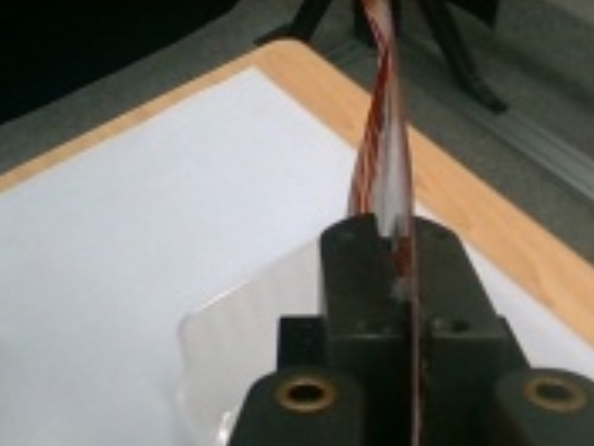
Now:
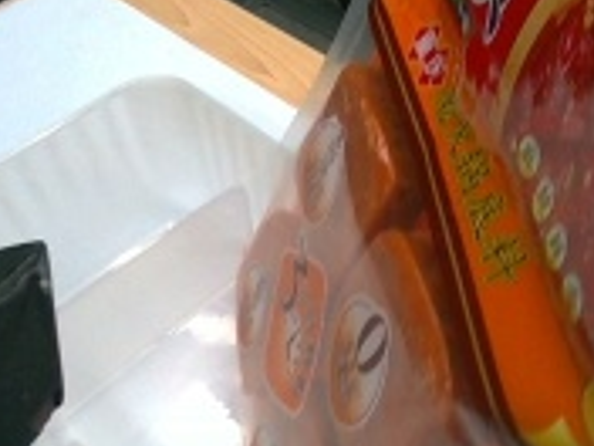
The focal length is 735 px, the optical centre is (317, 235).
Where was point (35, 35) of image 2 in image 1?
[221, 127]
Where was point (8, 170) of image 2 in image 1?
[240, 287]
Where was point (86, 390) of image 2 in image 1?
out of view
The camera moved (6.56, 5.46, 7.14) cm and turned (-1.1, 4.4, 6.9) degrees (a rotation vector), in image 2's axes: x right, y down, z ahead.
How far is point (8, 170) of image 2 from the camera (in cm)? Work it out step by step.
Match in image 1: (240, 287)
Lens distortion: small
Without the rotation = (240, 287) rotated by (1.1, -4.4, -6.9) degrees = (189, 286)
Parallax in x = 189 - 8 = 181 px
Pixels from centre = 189 - 317 = -128 px
Depth = (focal length × move right - pixels from centre × move ahead) / parallax = (735 × 6.56 - (-128) × 7.14) / 181 = (4821.6 - (-913.92)) / 181 = 5735.52 / 181 = 31.7 cm
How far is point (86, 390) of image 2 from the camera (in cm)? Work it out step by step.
Match in image 1: out of view, so can't triangulate
Depth by eye ≈ 33.2 cm
